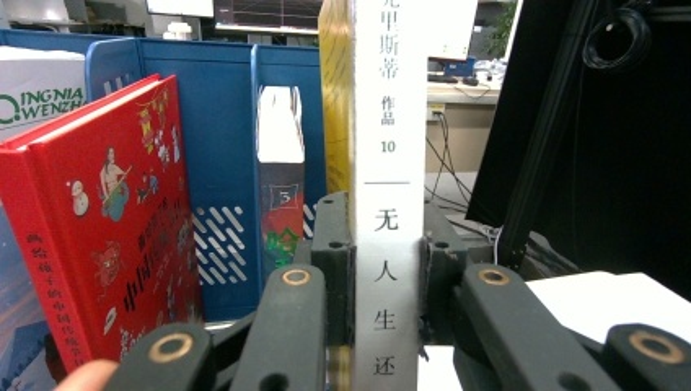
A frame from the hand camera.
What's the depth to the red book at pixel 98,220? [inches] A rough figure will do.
6
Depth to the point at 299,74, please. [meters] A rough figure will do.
0.28
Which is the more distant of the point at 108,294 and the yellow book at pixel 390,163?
point at 108,294
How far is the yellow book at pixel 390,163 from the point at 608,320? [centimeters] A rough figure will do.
48
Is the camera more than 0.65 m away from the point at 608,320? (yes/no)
no
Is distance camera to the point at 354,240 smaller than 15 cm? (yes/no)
yes
